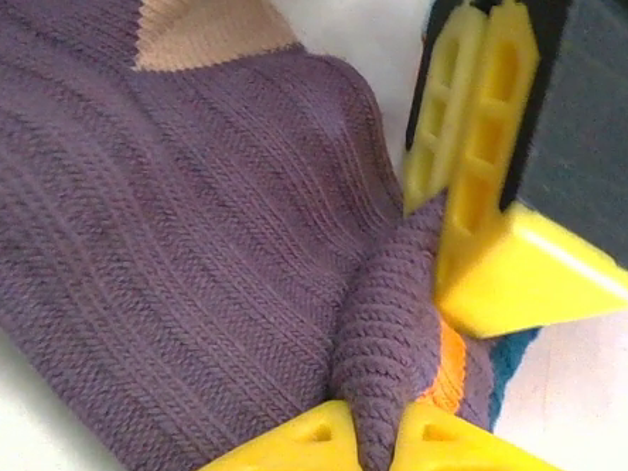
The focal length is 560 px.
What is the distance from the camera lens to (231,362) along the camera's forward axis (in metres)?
0.093

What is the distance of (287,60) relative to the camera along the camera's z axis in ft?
0.425

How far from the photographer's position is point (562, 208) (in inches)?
3.33

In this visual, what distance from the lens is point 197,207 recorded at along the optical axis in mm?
101

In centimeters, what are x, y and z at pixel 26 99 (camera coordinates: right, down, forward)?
(-4.4, -2.1, 8.9)

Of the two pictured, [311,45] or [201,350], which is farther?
[311,45]

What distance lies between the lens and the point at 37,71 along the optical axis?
0.308 ft

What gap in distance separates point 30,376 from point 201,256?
0.031 m

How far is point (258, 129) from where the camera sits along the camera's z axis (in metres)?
0.112

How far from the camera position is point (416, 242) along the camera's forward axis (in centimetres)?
10.8

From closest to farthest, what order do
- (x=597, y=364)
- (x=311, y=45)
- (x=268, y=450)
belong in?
(x=268, y=450), (x=311, y=45), (x=597, y=364)

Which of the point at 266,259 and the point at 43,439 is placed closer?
the point at 43,439

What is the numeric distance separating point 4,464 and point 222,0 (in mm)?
96

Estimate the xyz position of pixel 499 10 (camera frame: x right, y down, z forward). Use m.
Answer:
(0.034, -0.041, 0.098)

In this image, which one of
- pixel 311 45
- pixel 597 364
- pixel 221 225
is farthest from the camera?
pixel 597 364

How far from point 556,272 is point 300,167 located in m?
0.054

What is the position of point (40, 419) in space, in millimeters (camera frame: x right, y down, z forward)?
(-39, 27, 85)

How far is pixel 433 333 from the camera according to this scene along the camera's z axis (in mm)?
101

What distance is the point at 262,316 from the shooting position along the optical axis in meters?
0.100

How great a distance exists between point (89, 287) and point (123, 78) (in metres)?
0.040

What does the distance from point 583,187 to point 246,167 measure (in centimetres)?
6.1

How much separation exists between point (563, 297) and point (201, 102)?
0.077 metres

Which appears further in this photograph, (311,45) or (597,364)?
(597,364)
